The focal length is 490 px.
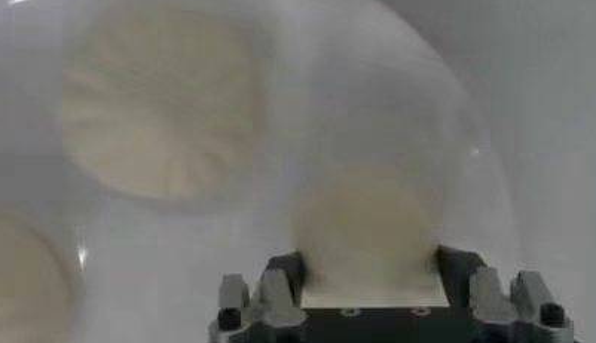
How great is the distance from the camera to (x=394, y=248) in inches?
8.67

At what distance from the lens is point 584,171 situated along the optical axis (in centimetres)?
26.6

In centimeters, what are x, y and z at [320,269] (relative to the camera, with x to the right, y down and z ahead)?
(1.0, 4.4, 22.1)

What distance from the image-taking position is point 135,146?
22.0 cm

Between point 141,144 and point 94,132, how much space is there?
0.020m

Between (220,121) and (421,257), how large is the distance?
10.9 centimetres

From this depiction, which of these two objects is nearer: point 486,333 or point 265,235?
point 486,333

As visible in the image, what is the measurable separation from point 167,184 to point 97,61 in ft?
0.194

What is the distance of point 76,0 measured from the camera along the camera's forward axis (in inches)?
7.79

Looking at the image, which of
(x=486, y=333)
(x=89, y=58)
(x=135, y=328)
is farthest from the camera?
(x=135, y=328)

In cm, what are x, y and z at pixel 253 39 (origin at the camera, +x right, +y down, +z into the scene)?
(-1.9, -5.8, 21.5)

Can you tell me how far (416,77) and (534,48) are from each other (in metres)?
0.087

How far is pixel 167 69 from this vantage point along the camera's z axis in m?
0.213

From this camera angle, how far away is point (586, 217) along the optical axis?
0.882ft

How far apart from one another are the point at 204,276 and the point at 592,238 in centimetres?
21.8

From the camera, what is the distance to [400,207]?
0.735 ft

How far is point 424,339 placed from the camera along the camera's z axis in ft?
0.488

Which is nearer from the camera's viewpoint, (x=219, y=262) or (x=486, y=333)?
(x=486, y=333)

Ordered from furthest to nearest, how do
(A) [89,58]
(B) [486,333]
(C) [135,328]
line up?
1. (C) [135,328]
2. (A) [89,58]
3. (B) [486,333]

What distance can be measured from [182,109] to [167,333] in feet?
0.335

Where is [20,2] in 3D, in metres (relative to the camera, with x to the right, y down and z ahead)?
(-0.105, -0.064, 0.194)

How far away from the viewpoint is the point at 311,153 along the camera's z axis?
233mm
